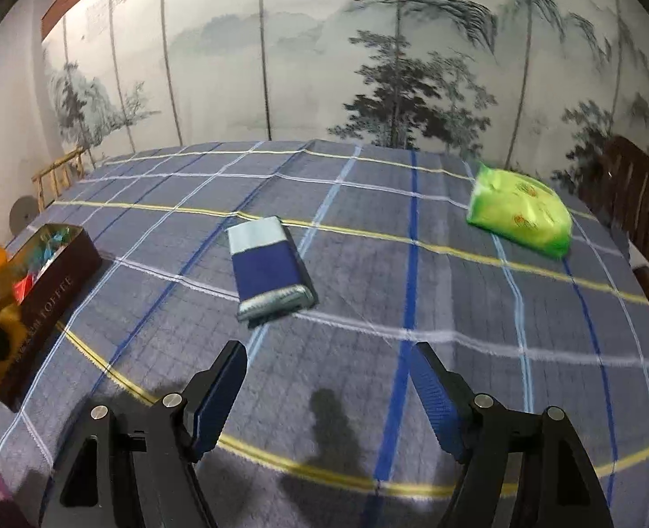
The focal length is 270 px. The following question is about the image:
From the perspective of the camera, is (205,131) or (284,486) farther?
(205,131)

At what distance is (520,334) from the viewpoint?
18.0 centimetres

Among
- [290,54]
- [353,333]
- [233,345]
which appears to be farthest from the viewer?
[290,54]

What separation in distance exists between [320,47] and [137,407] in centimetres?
106.0

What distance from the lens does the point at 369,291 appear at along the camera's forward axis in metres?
0.221

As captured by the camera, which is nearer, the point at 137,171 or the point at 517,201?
the point at 517,201

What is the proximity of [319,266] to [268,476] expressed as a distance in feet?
0.569

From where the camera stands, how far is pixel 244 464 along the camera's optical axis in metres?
0.122

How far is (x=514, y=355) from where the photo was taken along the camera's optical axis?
16.6cm

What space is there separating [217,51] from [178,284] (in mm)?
1099

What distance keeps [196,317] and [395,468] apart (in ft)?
0.591

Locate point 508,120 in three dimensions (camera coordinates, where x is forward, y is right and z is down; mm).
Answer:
(761, 690, -548)

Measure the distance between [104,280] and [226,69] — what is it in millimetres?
1036

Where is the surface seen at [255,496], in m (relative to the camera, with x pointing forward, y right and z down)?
(0.108, -0.039, 0.128)

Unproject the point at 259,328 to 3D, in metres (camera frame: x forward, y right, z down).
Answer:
(0.196, -0.048, 0.047)

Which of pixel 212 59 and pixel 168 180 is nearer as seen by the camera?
pixel 168 180

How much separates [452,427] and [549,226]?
0.291 meters

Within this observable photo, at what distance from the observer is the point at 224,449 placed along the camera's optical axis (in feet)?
0.419

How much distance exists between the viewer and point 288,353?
0.181 m

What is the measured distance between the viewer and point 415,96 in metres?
0.791

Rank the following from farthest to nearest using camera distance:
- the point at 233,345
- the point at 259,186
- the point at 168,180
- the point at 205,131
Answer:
the point at 205,131, the point at 168,180, the point at 259,186, the point at 233,345

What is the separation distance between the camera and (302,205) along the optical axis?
32.4cm

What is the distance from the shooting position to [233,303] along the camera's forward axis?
21.4cm
